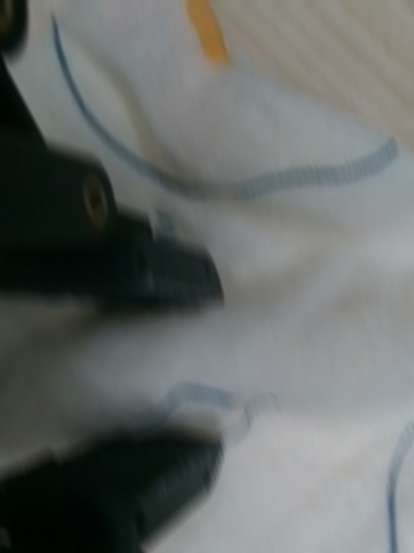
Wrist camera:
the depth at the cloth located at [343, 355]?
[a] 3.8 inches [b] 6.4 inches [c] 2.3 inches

a

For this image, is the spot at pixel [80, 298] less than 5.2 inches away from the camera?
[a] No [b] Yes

b

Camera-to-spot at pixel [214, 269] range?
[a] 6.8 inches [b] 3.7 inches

b

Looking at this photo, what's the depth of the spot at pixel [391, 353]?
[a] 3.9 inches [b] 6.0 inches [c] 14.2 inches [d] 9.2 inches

a

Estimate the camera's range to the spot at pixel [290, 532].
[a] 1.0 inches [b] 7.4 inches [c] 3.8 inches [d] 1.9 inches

c

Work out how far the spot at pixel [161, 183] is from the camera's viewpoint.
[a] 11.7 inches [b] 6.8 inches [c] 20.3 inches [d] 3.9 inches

d

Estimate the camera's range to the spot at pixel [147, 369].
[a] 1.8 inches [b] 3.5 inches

b

